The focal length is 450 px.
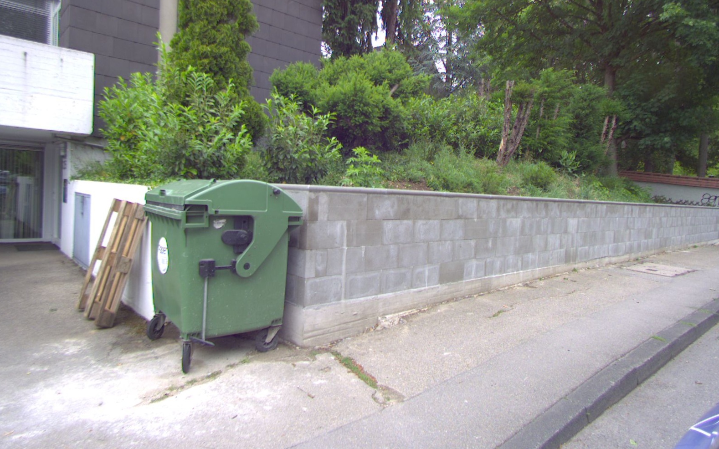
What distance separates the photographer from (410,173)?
786 centimetres

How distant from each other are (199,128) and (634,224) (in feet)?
30.4

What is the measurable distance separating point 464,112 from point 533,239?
6.00m

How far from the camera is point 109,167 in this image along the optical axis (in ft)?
24.4

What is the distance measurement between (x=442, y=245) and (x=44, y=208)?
8.74m

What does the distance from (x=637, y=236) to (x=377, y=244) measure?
8.02 meters

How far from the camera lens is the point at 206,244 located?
342 cm

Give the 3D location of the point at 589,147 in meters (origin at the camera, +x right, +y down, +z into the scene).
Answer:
(7.02, -2.27, 14.02)

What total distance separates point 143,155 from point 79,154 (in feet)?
13.9

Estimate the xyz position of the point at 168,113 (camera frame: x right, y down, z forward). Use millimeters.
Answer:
(-1988, -1117, 4601)

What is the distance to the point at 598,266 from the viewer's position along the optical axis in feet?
27.9

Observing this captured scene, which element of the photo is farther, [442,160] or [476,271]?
[442,160]

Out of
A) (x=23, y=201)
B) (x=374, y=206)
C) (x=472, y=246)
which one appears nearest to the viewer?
(x=374, y=206)

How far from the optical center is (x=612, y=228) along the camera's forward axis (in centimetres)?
908

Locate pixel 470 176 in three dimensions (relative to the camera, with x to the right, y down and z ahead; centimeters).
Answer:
(214, -89, 876)

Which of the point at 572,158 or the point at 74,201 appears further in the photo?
the point at 572,158

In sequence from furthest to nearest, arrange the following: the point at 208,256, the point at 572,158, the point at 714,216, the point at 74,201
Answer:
the point at 714,216 → the point at 572,158 → the point at 74,201 → the point at 208,256

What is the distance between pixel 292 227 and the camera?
12.9 ft

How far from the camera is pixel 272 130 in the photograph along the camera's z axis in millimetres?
5677

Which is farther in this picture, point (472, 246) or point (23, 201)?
point (23, 201)

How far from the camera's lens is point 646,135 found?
17741 millimetres

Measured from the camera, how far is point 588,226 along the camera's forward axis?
8.28 m

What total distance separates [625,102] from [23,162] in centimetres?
1727
